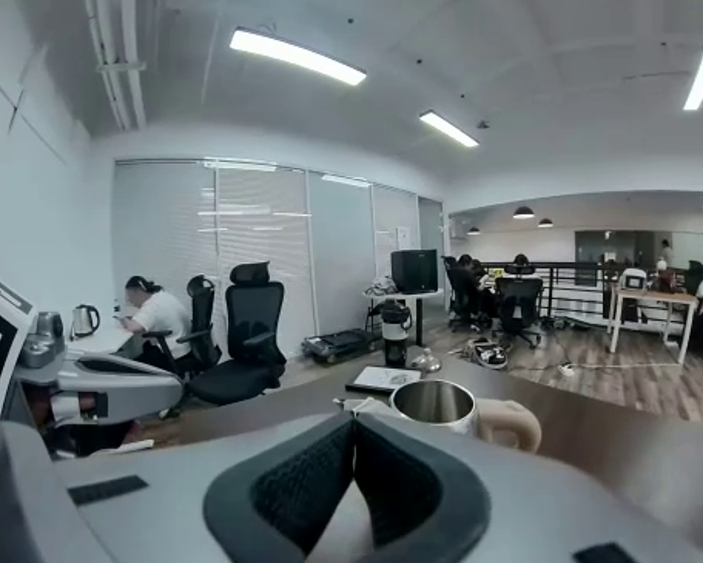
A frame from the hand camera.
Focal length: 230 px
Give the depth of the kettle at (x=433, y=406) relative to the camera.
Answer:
27.0 cm
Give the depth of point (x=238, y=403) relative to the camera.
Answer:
52.7 cm
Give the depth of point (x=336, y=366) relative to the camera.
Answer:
251.8 cm
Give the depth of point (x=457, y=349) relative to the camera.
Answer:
265.9 cm
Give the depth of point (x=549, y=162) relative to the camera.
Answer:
299.3 cm
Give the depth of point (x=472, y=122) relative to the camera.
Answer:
343.9 cm
